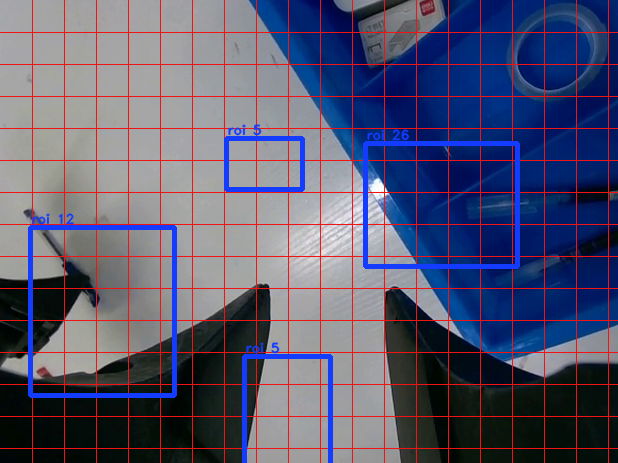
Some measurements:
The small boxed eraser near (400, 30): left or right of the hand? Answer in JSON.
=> {"estimate": "right"}
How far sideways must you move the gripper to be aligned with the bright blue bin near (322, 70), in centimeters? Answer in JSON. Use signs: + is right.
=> {"right_cm": -0.6}
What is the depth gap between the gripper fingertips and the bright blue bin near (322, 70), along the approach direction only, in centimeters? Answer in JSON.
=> {"estimate_cm": 13.9}
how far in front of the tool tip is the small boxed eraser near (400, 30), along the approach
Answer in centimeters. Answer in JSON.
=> {"estimate_cm": 18.7}
